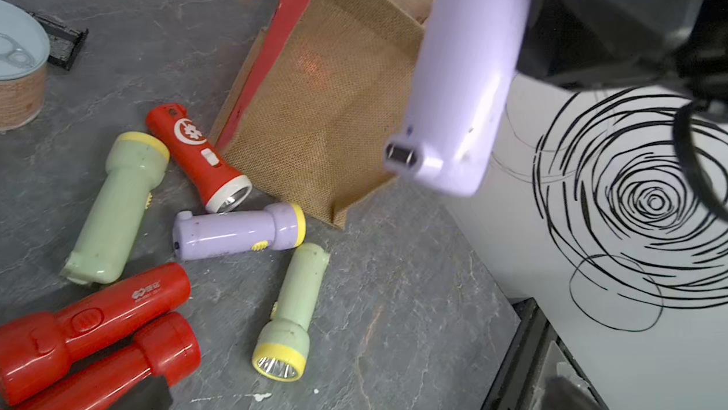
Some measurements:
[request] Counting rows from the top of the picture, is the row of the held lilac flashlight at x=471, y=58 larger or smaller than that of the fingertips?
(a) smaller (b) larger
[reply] a
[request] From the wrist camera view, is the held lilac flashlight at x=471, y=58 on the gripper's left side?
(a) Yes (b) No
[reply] b
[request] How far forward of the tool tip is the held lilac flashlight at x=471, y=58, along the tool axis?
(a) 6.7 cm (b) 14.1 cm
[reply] a
